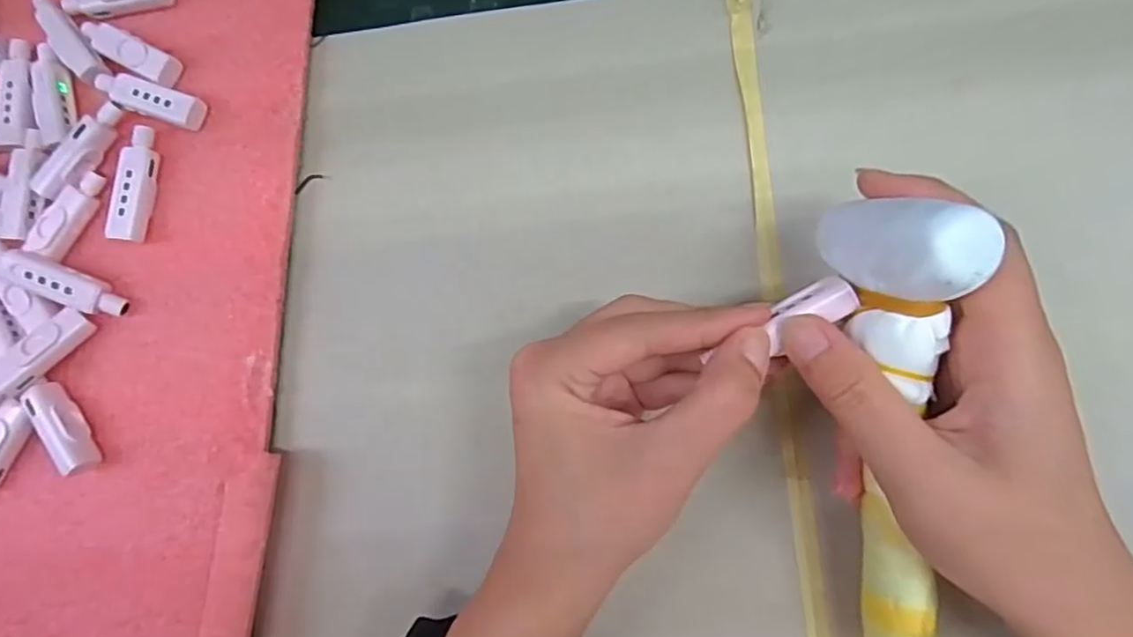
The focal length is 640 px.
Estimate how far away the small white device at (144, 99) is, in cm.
31.5
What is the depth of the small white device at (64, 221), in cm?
31.2
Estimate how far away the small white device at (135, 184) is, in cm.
30.9
